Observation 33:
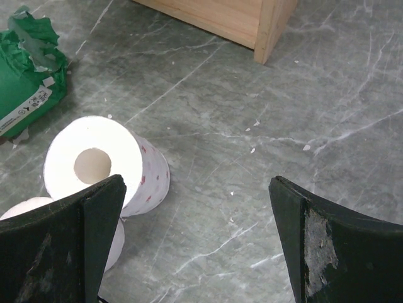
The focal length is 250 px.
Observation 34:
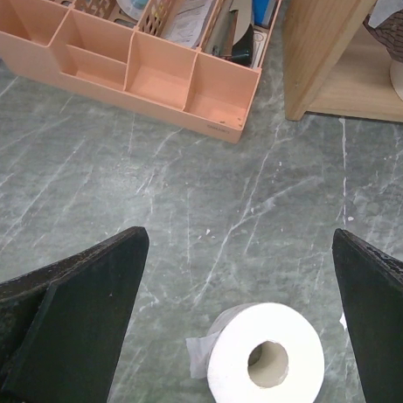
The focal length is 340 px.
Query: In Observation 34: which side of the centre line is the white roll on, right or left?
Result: Right.
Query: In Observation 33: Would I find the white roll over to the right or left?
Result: Left.
